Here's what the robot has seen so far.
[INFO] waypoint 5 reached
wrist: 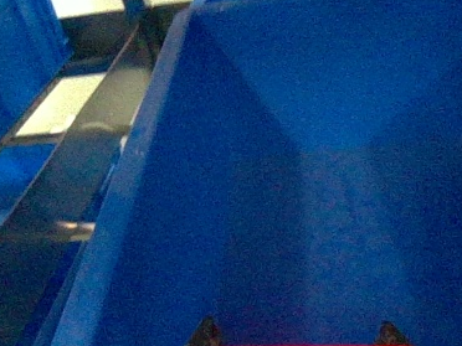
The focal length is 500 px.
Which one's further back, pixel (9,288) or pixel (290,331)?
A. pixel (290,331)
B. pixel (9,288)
B
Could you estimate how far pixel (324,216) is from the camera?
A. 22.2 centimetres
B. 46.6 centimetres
B
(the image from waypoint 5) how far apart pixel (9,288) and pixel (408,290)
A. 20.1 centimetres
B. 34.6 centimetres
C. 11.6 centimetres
B
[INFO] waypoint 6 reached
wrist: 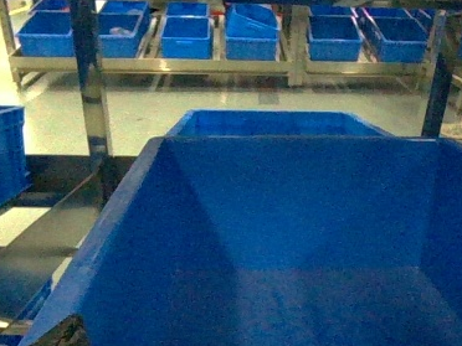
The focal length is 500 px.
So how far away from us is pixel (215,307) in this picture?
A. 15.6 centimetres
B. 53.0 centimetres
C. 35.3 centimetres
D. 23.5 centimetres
B
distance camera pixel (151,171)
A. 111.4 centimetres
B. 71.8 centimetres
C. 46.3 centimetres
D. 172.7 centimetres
C
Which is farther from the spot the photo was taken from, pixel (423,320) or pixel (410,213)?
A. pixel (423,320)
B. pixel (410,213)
B
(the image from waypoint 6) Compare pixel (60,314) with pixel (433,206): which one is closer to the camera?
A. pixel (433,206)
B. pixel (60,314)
B
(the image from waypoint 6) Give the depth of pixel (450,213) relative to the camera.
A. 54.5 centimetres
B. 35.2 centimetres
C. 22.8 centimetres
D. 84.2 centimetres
A
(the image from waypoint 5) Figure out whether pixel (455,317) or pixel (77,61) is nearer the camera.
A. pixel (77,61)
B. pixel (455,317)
B
